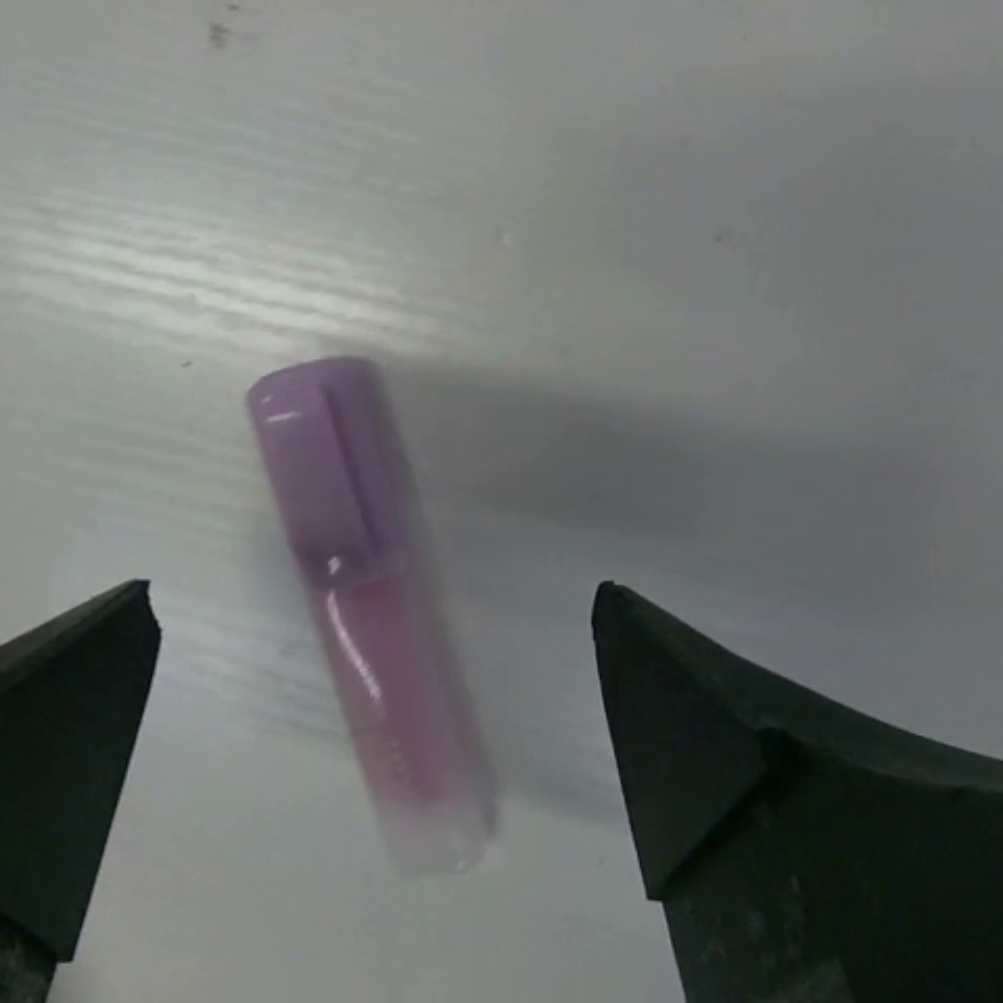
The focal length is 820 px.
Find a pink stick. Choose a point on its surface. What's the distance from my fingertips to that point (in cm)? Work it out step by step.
Where the fingertips would meet: pixel (372, 601), depth ~ 14.9 cm
Pink stick: pixel (370, 617), depth ~ 17.2 cm
Ahead = object depth - fingertip depth = 17.2 - 14.9 = 2.3 cm
Right of the fingertips ~ -0.1 cm
Down from the fingertips ~ 0.6 cm
Total distance = sqrt(ahead**2 + right**2 + down**2) = sqrt(2.3**2 + (-0.1)**2 + 0.6**2) = 2.4 cm
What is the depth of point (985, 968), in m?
0.052
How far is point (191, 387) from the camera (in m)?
0.175
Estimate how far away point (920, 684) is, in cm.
17.1
